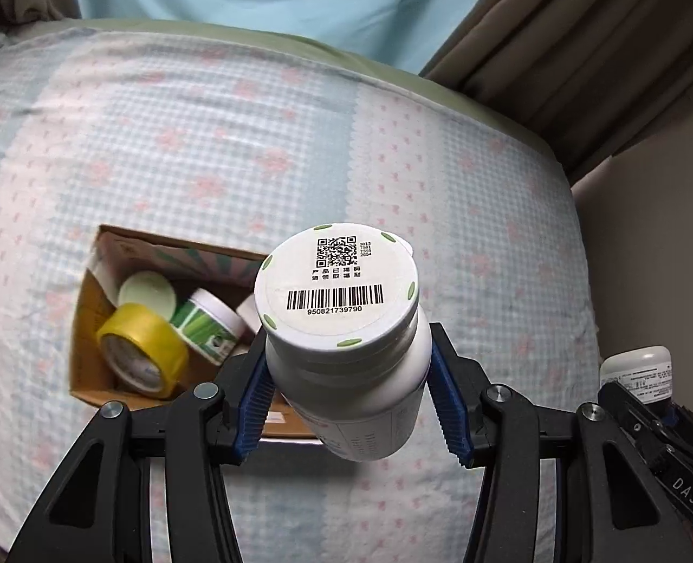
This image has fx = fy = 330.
Query: From the camera, how far is the bed located at (x=190, y=156)?
Result: 43.8 cm.
Query: Could you work out the distance between the white pill bottle located at (x=348, y=347) and the open cardboard box located at (x=85, y=347)?
Result: Straight line: 31.9 cm.
Query: Could you figure out which of the white pill bottle located at (x=348, y=347) and the open cardboard box located at (x=85, y=347) is farther away?
Result: The open cardboard box is deeper.
